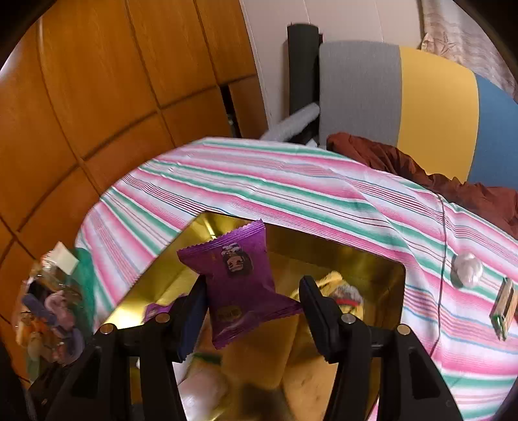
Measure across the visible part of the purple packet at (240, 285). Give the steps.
True span ≈ 5.7 cm
Opposite edges: (221, 235), (257, 326)
Apparent span = √((257 - 221)² + (326 - 235)²) = 98 px
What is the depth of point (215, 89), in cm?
85.0
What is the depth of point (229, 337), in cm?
9.8
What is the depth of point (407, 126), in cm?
54.9
